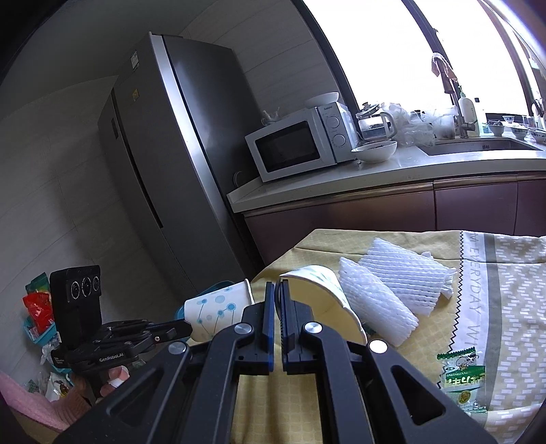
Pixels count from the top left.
1. Depth reading at the point at (443, 317)?
about 7.3 inches
2. What distance is the point at (123, 202) from the camera at?
about 47.8 inches
3. Which one is farther, camera-wise: the point at (185, 120) or the point at (276, 290)?
the point at (185, 120)
4. Estimate depth: the point at (280, 380).
about 8.1 inches
5. Give the 3D distance separating the point at (315, 98) and the point at (276, 290).
about 35.0 inches
6. How far from the camera would you say the point at (195, 268) is?
about 43.7 inches
7. Give the 3D distance separating the point at (185, 120) and the point at (123, 202).
about 36.6 inches
8. Quick one: depth of the point at (315, 98)?
about 29.0 inches
